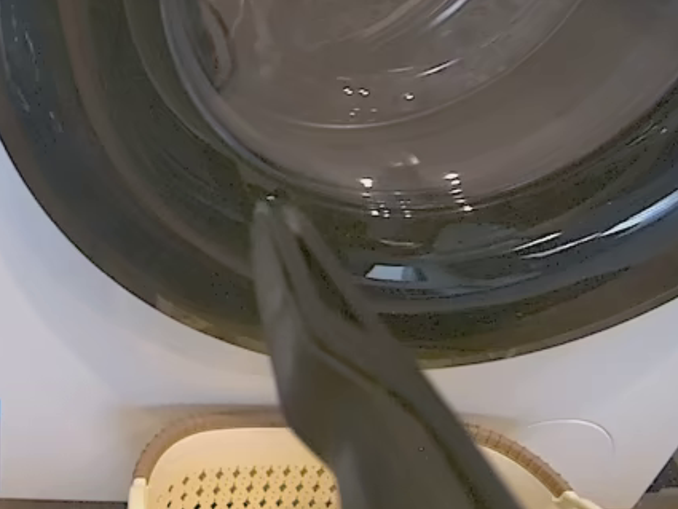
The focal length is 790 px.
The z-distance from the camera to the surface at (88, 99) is 37cm.
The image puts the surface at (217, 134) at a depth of 42cm.
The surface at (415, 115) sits 47cm from the camera.
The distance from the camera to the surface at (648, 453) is 71cm.
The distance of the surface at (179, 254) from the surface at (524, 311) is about 20cm.
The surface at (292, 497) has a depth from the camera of 59cm.
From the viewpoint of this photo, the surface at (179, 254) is 43cm away.
